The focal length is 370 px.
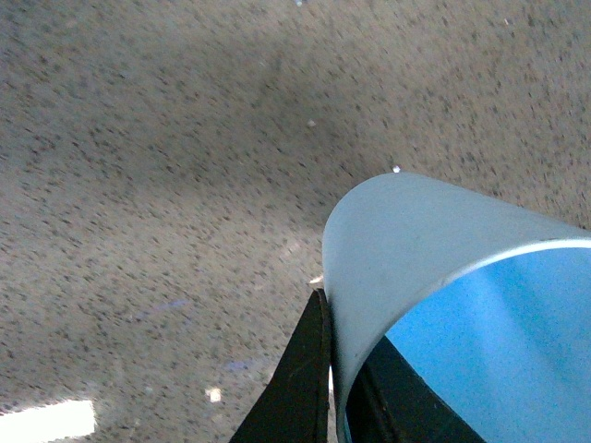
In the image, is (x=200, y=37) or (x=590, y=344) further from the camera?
(x=200, y=37)

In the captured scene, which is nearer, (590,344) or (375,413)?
(375,413)

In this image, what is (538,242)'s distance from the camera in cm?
6.3

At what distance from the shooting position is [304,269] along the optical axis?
7.67 inches

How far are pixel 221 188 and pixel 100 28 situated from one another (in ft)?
0.310

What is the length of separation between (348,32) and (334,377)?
17.4 centimetres

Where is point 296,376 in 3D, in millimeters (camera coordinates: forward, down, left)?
(68, 28, 0)

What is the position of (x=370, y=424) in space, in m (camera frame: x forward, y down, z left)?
(0.066, 0.036, -0.014)

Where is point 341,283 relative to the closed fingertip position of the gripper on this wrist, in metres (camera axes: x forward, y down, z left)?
(-0.009, -0.007, -0.003)

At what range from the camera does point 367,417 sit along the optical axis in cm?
6.8

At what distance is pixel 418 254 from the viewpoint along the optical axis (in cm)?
7.5

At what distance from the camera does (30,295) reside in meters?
0.177

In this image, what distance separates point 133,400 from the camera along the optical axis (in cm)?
18.8

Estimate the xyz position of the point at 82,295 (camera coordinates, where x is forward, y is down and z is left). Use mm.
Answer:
(181, 34, 105)

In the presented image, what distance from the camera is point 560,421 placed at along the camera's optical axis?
0.104 metres

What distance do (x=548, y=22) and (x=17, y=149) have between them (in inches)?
11.25

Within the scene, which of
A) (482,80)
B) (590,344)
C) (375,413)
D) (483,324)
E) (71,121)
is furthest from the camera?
(482,80)

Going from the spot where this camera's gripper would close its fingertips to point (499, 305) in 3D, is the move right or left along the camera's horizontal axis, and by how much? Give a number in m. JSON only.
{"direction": "right", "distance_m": 0.066}

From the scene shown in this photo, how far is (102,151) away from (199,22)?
0.079 metres

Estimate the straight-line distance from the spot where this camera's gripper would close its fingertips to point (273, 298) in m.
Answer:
0.096

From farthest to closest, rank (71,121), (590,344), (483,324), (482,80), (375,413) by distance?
(482,80) → (71,121) → (483,324) → (590,344) → (375,413)

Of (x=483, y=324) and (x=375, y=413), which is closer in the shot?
(x=375, y=413)

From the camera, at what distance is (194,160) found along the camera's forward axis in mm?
184

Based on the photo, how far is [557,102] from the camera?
0.208 meters

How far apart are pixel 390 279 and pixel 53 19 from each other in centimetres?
19.5

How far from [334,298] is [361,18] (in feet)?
0.530

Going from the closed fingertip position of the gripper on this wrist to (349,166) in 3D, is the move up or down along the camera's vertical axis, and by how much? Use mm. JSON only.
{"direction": "up", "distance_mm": 53}
